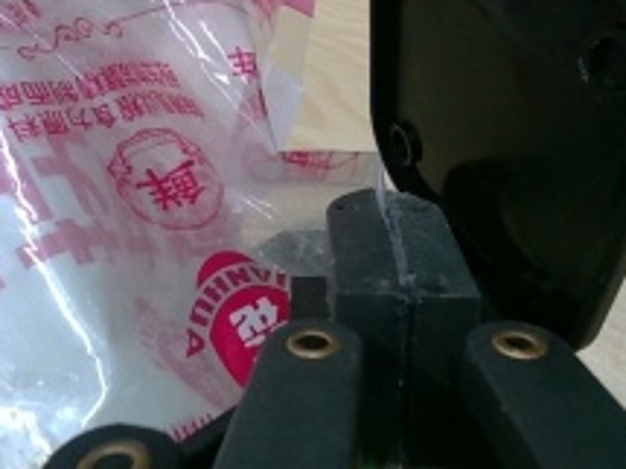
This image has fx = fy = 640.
1. does the small black case at [531, 103] exceed 140mm in distance from the camera
Yes or no?
no
2. Measure the surface at [458, 30] to the small black case at [531, 103], straight line. Reply in plain English.
The 3D distance between the surface at [458, 30] and the small black case at [531, 103] comes to 21mm.
3. Which is nearer to us in this shot, the surface at [362, 103] or the surface at [592, 56]? Reply in plain English.
Of the two, the surface at [362, 103] and the surface at [592, 56], the one nearest the camera is the surface at [592, 56].
4. what depth is the surface at [388, 167] at
Reply in plain English.
From where the picture was taken, the surface at [388, 167] is about 151mm away.
5. Is it the surface at [400, 353] or the surface at [458, 30] that's farther from the camera? Reply in plain English.
Of the two, the surface at [400, 353] and the surface at [458, 30], the farther is the surface at [458, 30].
6. Determine the distance from the surface at [458, 152] to the surface at [362, 103]. Reply in plain English.
The surface at [362, 103] lies at a distance from the surface at [458, 152] of about 193mm.
